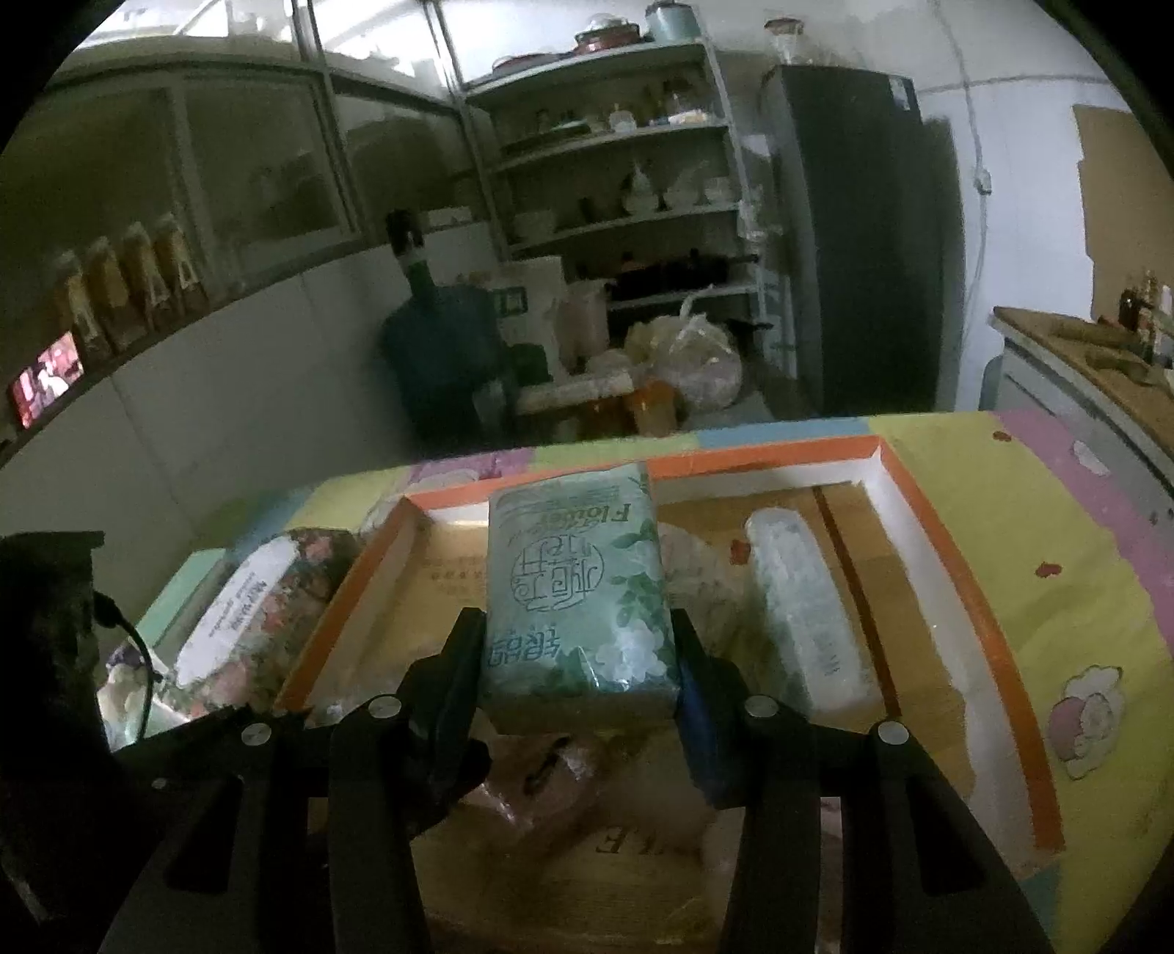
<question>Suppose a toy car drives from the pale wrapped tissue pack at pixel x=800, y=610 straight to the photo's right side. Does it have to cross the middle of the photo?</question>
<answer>no</answer>
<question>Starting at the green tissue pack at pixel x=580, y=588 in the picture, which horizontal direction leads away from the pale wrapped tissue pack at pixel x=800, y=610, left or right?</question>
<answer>left</answer>
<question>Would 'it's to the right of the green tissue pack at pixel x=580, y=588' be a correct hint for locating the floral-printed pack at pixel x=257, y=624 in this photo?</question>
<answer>no</answer>
